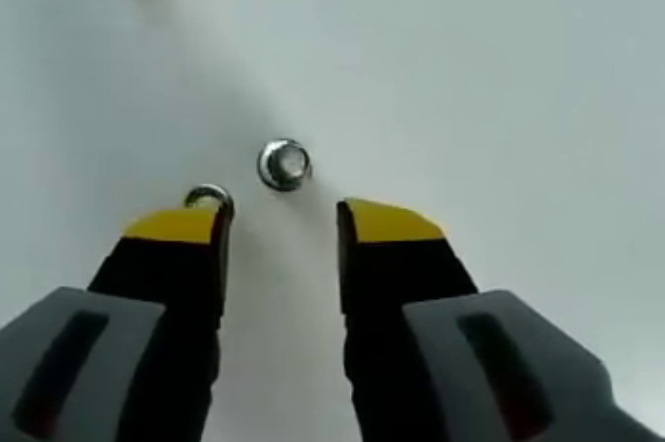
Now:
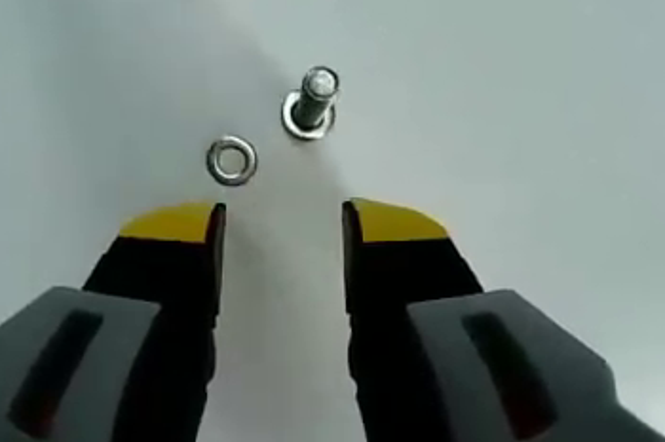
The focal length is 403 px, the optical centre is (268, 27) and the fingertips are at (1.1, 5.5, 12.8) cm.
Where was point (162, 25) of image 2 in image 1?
[139, 67]
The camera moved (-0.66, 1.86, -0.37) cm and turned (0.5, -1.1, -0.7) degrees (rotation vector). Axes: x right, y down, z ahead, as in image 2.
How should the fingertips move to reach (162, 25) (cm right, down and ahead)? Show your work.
Match in image 1: (139, 67)
Lens distortion: small
Without the rotation = (139, 67) rotated by (-0.5, 1.1, 0.7) degrees = (147, 69)
Parallax in y = 69 - 25 = 44 px
Pixels from centre = 69 - 27 = 42 px
Depth = (focal length × move down - pixels from centre × move ahead) / parallax = (403 × 1.86 - 42 × (-0.37)) / 44 = (749.58 - (-15.54)) / 44 = 765.12 / 44 = 17.4 cm
Right of the camera = (x - centre x) × depth / focal length = (162 - 268) × 17.4 / 403 = -4.6 cm
Down from the camera = (y - centre y) × depth / focal length = (25 - 27) × 17.4 / 403 = -0.1 cm
From the fingertips = (right, down, depth) - fingertips = (-4.6, -0.1, 17.4) - (1.1, 5.5, 12.8) = (-5.7, -5.6, 4.6) cm
Would the fingertips close on that exact spot? no
